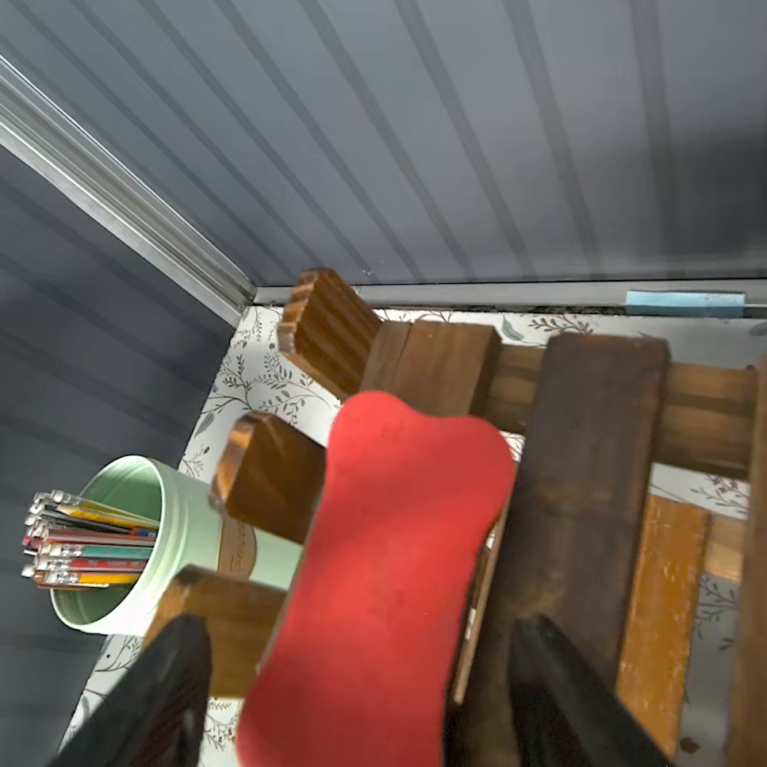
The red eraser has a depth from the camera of 3.3 inches.
